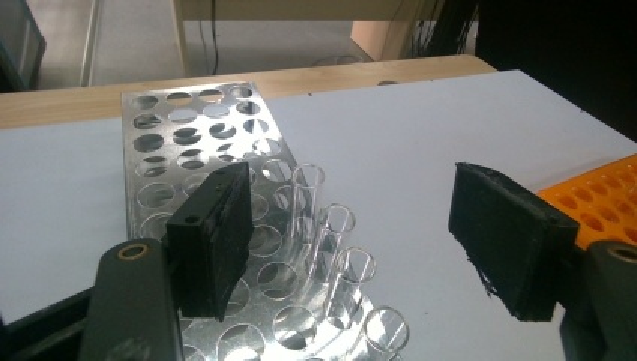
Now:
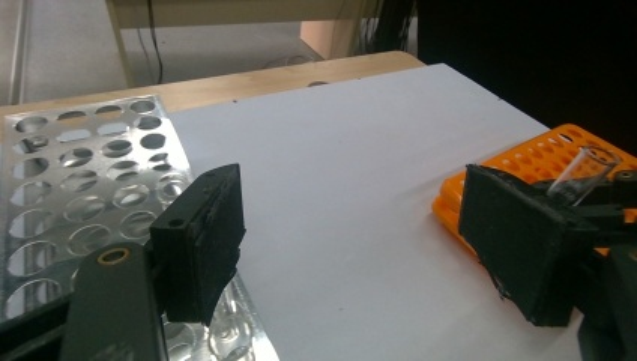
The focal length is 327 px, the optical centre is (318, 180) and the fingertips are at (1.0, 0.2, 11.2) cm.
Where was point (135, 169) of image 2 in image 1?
[240, 151]
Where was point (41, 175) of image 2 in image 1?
[158, 150]
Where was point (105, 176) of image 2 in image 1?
[214, 156]
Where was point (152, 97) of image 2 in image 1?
[248, 83]
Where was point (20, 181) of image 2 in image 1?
[141, 154]
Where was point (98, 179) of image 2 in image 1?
[208, 159]
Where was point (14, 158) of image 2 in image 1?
[133, 133]
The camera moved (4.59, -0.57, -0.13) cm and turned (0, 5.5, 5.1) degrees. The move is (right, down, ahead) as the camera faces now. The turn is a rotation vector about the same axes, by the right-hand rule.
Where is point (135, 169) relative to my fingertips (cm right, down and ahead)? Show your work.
In image 1: (240, 151)
Lens distortion: small
Without the rotation = (240, 151) rotated by (0, -5.5, -5.1) degrees = (204, 159)
Shift in x = 204 - 135 = 69 px
Pixels from centre = 204 - 318 = -114 px
Depth = (focal length × move right - pixels from centre × move ahead) / shift = (327 × 4.59 - (-114) × (-0.13)) / 69 = (1500.93 - 14.82) / 69 = 1486.11 / 69 = 21.5 cm
Right of the camera = (x - centre x) × depth / focal length = (135 - 318) × 21.5 / 327 = -12.0 cm
Down from the camera = (y - centre y) × depth / focal length = (169 - 180) × 21.5 / 327 = -0.7 cm
From the fingertips = (right, down, depth) - fingertips = (-12.0, -0.7, 21.5) - (1.0, 0.2, 11.2) = (-13.0, -0.9, 10.3) cm
Is that point where the fingertips would close? no
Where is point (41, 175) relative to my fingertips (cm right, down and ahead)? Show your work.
In image 1: (158, 150)
Lens distortion: small
Without the rotation = (158, 150) rotated by (0, -5.5, -5.1) degrees = (115, 165)
Shift in x = 115 - 41 = 74 px
Pixels from centre = 115 - 318 = -203 px
Depth = (focal length × move right - pixels from centre × move ahead) / shift = (327 × 4.59 - (-203) × (-0.13)) / 74 = (1500.93 - 26.39) / 74 = 1474.54 / 74 = 19.9 cm
Right of the camera ≈ -17.1 cm
Down from the camera ≈ -0.3 cm
From the fingertips = (right, down, depth) - fingertips = (-17.1, -0.3, 19.9) - (1.0, 0.2, 11.2) = (-18.1, -0.5, 8.7) cm
Is that point where the fingertips would close? no
